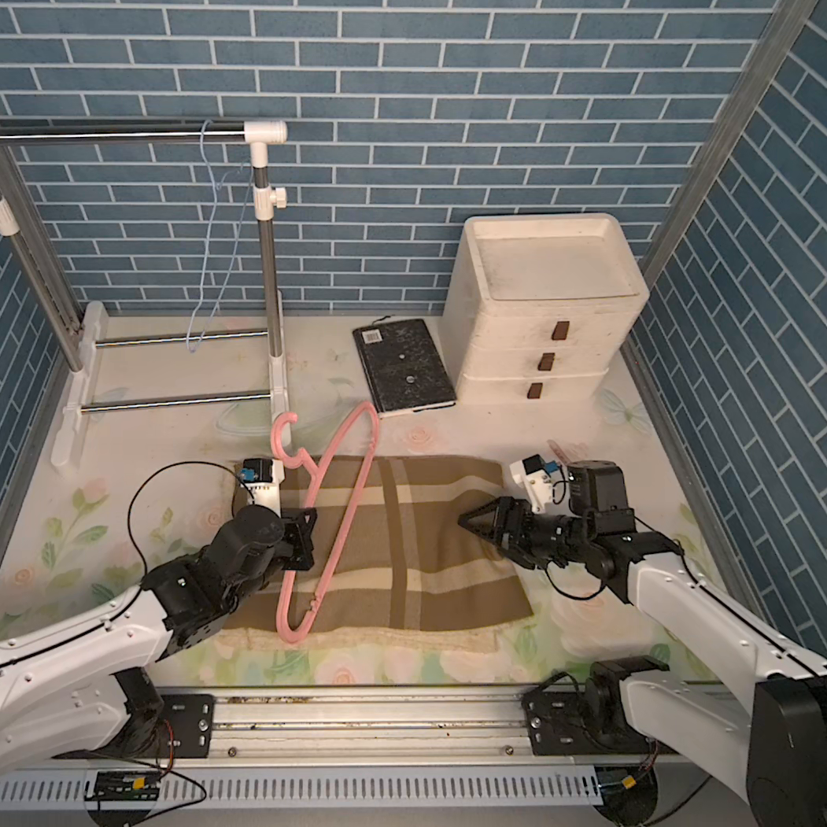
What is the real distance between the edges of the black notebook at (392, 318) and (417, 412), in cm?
21.9
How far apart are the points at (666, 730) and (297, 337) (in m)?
0.837
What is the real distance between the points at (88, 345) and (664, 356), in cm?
113.4
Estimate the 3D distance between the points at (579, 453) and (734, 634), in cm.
53.6
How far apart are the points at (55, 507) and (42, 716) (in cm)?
45.7
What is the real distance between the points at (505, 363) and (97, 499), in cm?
73.0
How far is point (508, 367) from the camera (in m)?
1.019
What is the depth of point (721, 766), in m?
0.504
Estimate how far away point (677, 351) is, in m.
1.107
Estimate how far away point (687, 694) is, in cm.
59.0
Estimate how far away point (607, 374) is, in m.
1.051
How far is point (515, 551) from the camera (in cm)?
76.5
